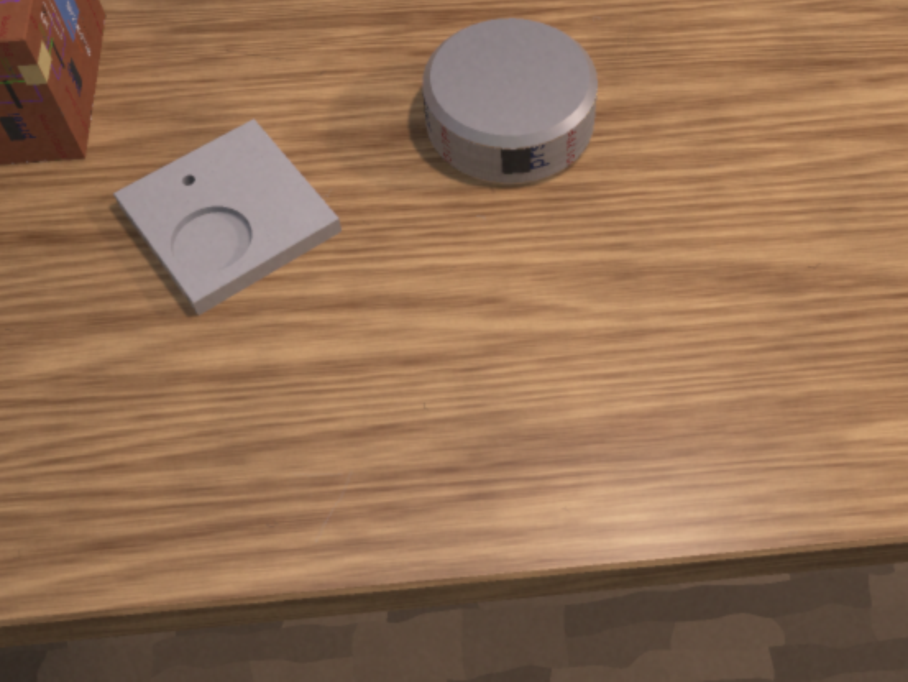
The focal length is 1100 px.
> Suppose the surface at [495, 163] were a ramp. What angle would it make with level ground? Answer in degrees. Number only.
90
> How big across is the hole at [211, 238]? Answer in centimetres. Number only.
4
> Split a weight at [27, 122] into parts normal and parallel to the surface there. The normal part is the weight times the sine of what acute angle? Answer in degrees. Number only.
0
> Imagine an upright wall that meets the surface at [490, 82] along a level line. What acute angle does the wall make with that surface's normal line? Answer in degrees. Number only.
0
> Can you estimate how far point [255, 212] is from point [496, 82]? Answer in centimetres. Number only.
13
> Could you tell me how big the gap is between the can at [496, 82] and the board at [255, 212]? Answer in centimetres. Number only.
6
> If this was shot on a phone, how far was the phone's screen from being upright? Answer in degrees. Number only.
60
